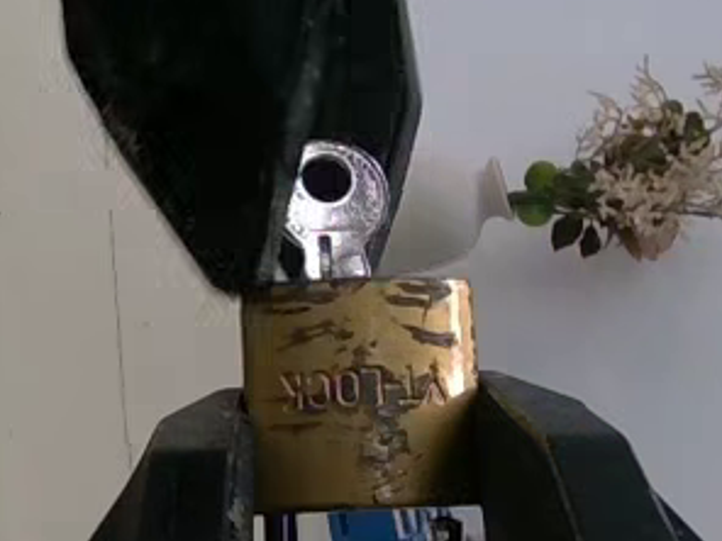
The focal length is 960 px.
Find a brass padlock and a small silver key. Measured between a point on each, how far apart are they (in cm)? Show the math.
Brass padlock: pixel (362, 369), depth ~ 9.5 cm
Small silver key: pixel (335, 218), depth ~ 10.3 cm
Offset in the image plane ~ 1.6 cm
Depth offset = 10.3 - 9.5 = 0.8 cm
Straight-line distance = sqrt(offset in the image plane**2 + depth offset**2) = sqrt(1.6**2 + 0.8**2) = 1.8 cm
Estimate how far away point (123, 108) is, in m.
0.093
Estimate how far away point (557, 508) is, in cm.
7.2
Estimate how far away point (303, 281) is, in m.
0.097
